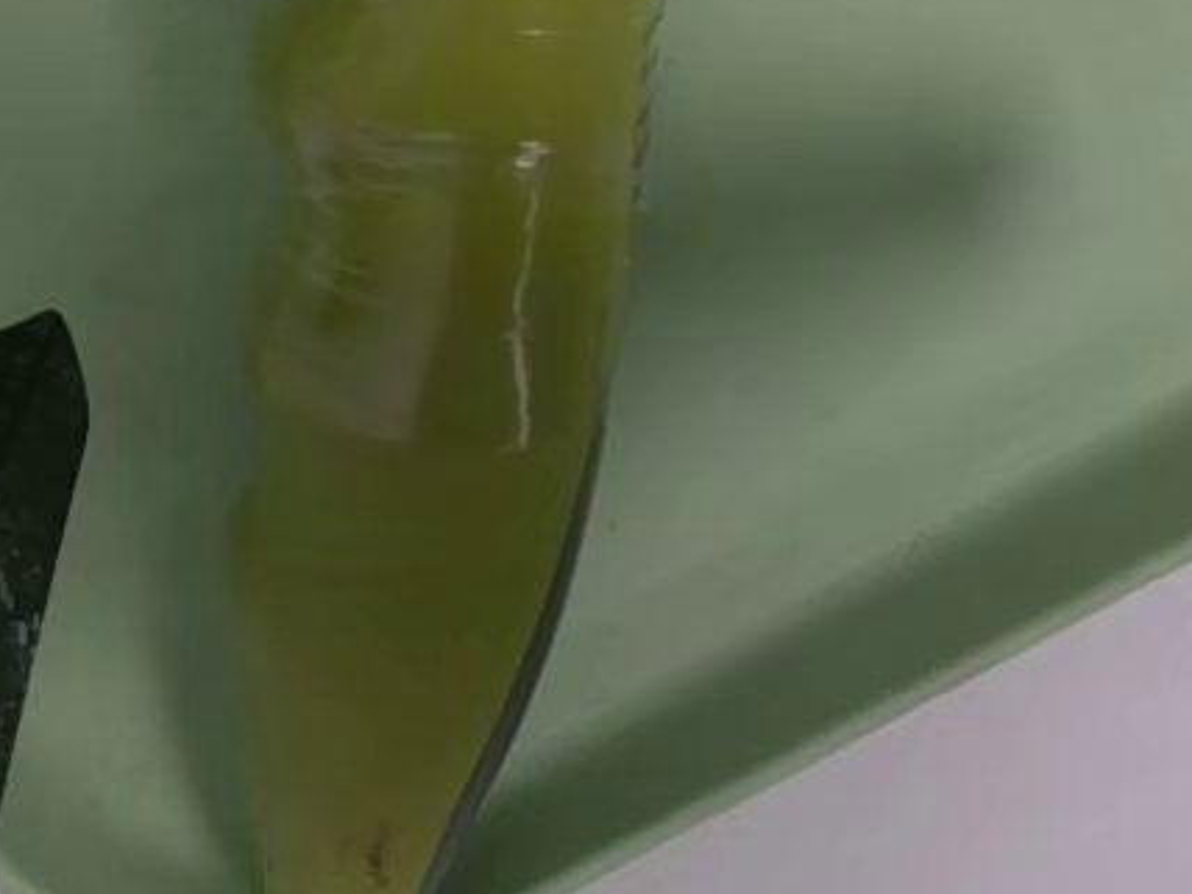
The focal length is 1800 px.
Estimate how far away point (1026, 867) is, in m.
0.20
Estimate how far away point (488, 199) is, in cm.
12.4
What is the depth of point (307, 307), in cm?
13.2
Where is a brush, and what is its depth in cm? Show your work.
Pixel: (444, 366)
Opposite edges: (291, 193), (631, 233)
Size in pixels = √((631 − 291)² + (233 − 193)²) = 342 px
Real size ≈ 2.4 cm
Distance = focal length × real size ÷ size in pixels = 1800 × 2.4 ÷ 342 = 12.6 cm
